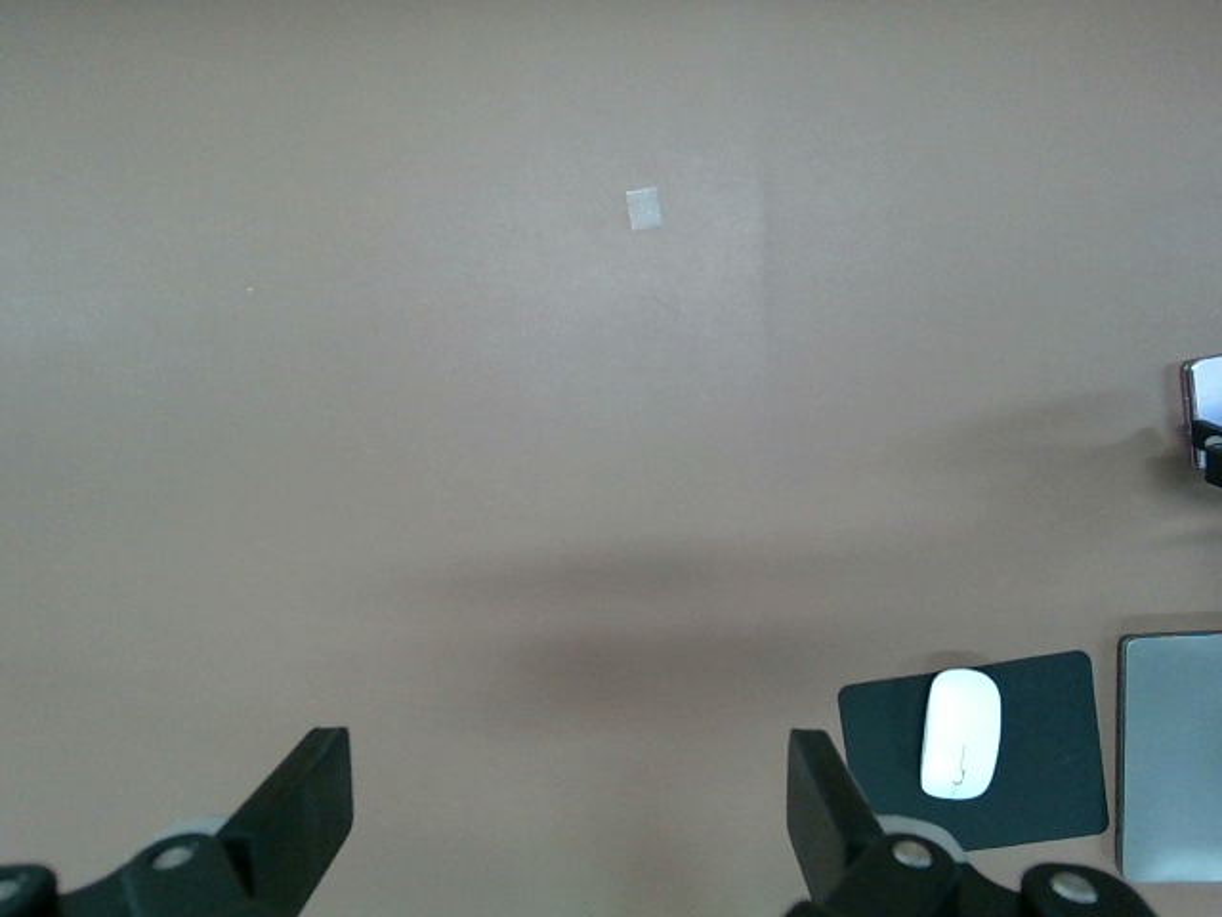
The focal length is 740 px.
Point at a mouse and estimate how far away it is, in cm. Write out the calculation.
Location: (961, 746)
Edge pixels: (956, 800), (968, 669)
Apparent span = √((968 − 956)² + (800 − 669)²) = 132 px
Physical span ≈ 11.2 cm
Distance from the camera = focal length × physical span ÷ apparent span = 740 × 11.2 ÷ 132 = 62.8 cm
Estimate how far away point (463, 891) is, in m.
0.660
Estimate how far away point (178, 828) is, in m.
0.668
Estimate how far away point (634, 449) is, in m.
0.600
